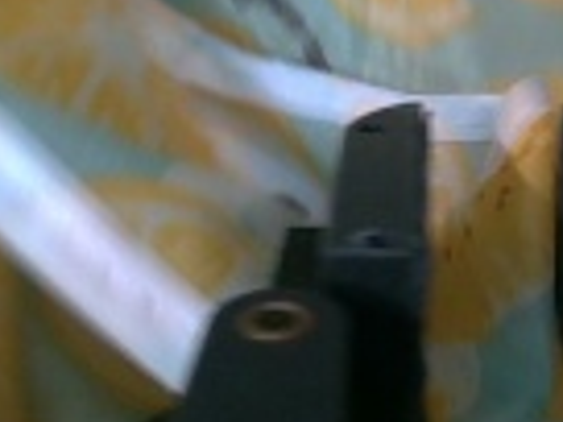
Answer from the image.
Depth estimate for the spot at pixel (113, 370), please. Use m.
0.118 metres
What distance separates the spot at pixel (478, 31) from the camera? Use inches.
4.4 inches
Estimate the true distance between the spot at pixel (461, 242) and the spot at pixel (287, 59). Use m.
0.039 metres
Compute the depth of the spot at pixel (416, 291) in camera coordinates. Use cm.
7.3 centimetres
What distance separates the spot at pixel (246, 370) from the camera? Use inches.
2.6 inches
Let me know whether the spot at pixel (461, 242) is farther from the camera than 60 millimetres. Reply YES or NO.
YES
